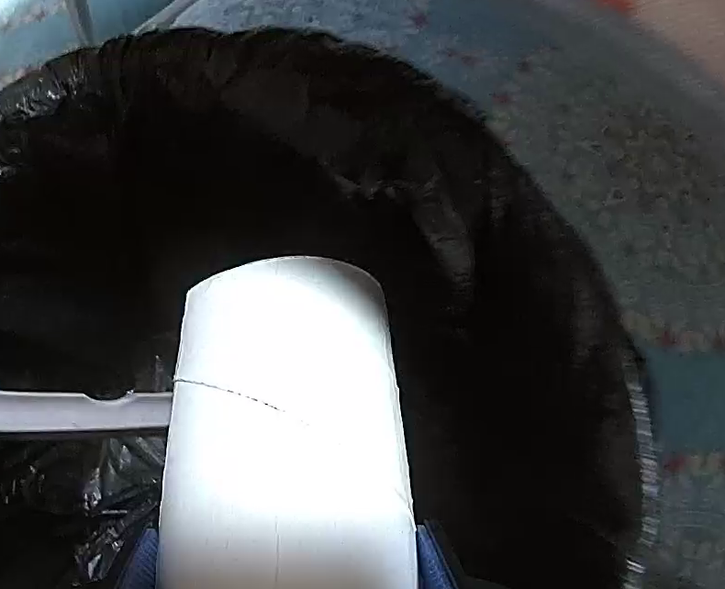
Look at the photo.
Q: Am I right that the spot at (340,280) is closer to the camera than the spot at (681,424), or not?
A: Yes
Q: Please report the distance between the lens and the spot at (187,444). Give it in centimeters.
A: 11.4 centimeters or so.
Q: Which is further into the scene, the spot at (310,283) or the spot at (477,28)?
A: The spot at (477,28) is the more distant one.
